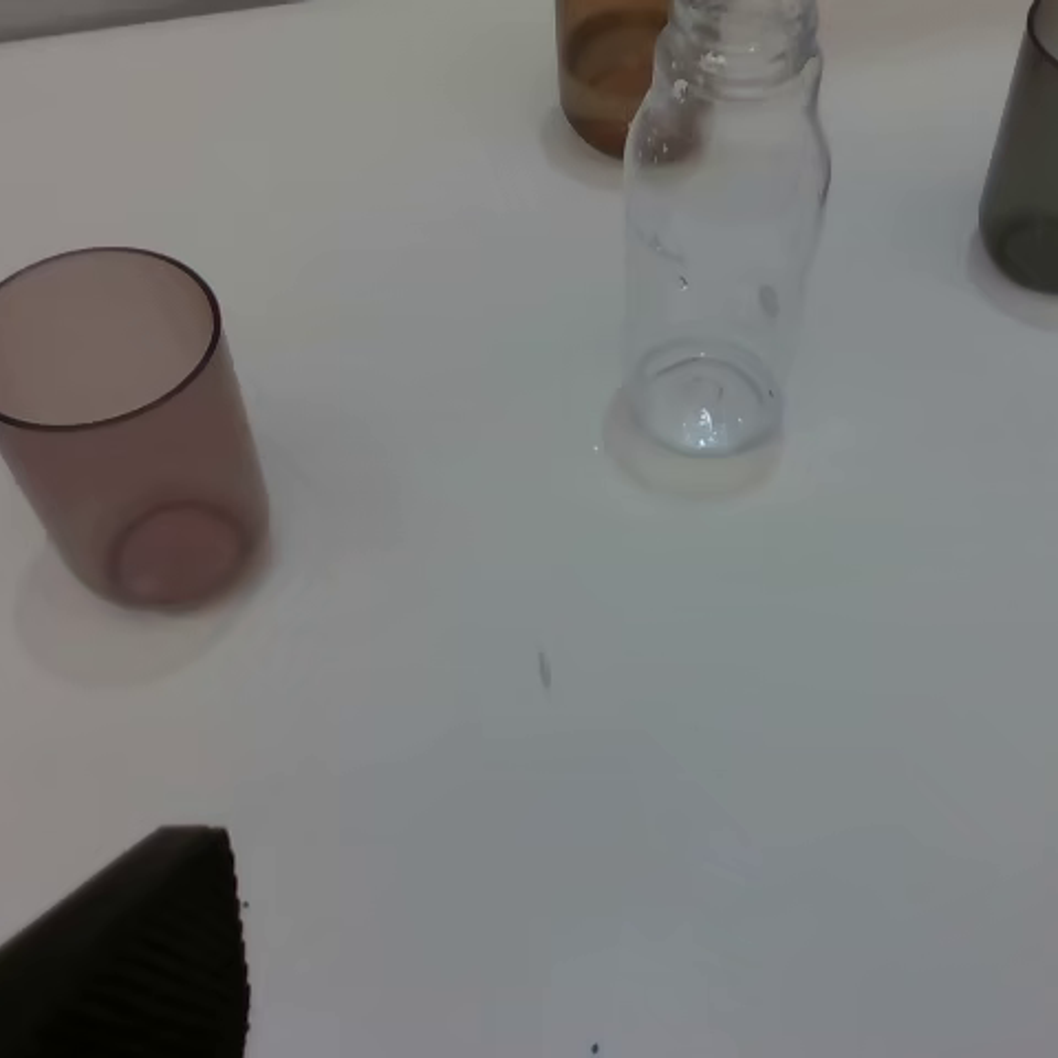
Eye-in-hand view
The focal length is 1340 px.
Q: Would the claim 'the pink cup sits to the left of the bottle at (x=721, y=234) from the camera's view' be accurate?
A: Yes.
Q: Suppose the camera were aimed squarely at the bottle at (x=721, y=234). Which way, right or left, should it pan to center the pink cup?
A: Left.
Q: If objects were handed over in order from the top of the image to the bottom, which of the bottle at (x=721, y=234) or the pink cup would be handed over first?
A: The bottle.
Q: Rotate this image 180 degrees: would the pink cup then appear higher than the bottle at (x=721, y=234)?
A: Yes.
